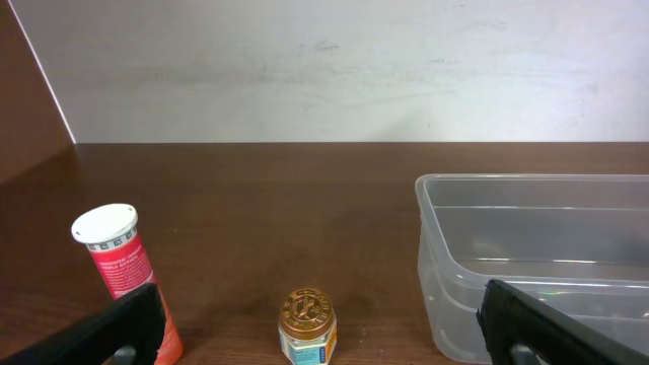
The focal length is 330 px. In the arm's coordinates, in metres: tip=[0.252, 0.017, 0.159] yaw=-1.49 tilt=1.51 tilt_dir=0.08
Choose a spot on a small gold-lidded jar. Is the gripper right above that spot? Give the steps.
Small gold-lidded jar: at (307, 315)
Where the gripper would land: below the picture
Error right in the picture ≈ -0.015 m
Error up in the picture ≈ 0.093 m
Picture right, in the arm's axes = (cos(yaw), sin(yaw)) = (cos(-1.49), sin(-1.49)) = (0.081, -0.997)
Picture up, in the arm's axes = (-sin(yaw), cos(yaw)) = (0.997, 0.081)
Move = error right × picture right + error up × picture up = -0.015 × (0.081, -0.997) + 0.093 × (0.997, 0.081) = (0.092, 0.022) m
Goal = tip + move = (0.252, 0.017) + (0.092, 0.022) = (0.344, 0.039) m
Length of the move = √(0.092² + 0.022²) = 0.095 m
Lined up (within 0.02 m)? 0.095 ≥ 0.02, so no
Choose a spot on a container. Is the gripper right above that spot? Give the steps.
Container: at (546, 232)
Where the gripper would land: below the picture
Error right in the picture ≈ 0.211 m
Error up in the picture ≈ 0.185 m
Picture right, in the arm's axes = (cos(yaw), sin(yaw)) = (cos(-1.49), sin(-1.49)) = (0.081, -0.997)
Picture up, in the arm's axes = (-sin(yaw), cos(yaw)) = (0.997, 0.081)
Move = error right × picture right + error up × picture up = 0.211 × (0.081, -0.997) + 0.185 × (0.997, 0.081) = (0.202, -0.195) m
Goal = tip + move = (0.252, 0.017) + (0.202, -0.195) = (0.454, -0.178) m
Length of the move = √(0.202² + (-0.195)²) = 0.281 m
Lined up (within 0.02 m)? 0.281 ≥ 0.02, so no
